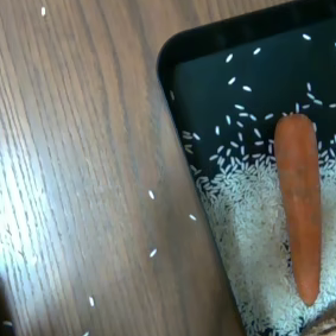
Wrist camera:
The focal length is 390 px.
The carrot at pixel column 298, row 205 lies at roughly 0.263 m from the camera.
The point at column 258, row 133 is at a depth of 0.284 m.
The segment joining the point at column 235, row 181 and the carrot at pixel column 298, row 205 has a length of 0.046 m.
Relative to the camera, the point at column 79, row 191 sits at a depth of 0.266 m.
